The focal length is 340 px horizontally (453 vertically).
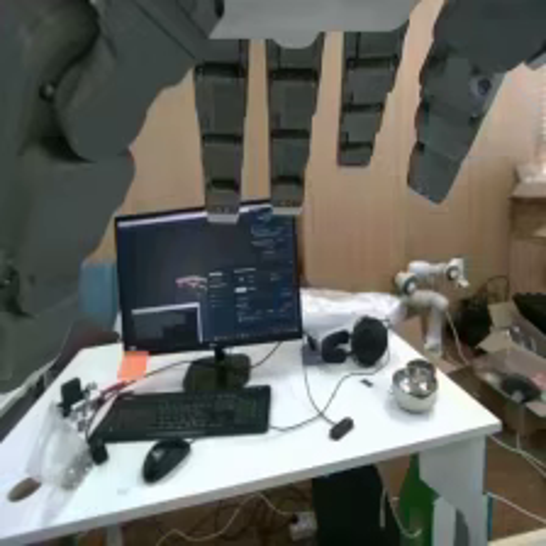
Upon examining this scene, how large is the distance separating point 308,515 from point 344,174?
1.835 meters

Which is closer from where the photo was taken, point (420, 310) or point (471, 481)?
point (471, 481)

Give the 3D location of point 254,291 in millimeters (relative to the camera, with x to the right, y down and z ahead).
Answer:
(-65, 44, 1001)

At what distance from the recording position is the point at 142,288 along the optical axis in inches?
39.03

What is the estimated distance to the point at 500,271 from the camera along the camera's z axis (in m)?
3.046

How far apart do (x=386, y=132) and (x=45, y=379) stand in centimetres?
252.0

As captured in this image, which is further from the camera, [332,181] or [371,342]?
[332,181]

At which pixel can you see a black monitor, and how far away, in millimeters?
(184, 281), 995 millimeters

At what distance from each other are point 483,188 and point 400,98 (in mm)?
1006

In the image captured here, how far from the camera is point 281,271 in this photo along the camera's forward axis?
100.1 cm

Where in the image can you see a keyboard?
(188, 415)

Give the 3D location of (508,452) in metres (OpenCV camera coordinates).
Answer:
(1.256, 0.738, 1.794)

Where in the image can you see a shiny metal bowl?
(415, 388)

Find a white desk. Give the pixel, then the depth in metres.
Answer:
(318, 461), 0.700 metres

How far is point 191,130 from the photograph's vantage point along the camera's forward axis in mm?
2531

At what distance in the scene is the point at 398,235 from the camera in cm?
275.8

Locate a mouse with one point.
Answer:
[166, 459]

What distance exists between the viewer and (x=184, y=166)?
2.552 metres

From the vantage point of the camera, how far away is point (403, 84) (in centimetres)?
266.2

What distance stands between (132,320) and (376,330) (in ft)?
2.402

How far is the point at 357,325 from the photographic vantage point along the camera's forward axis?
1056mm

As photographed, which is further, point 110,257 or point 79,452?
point 110,257
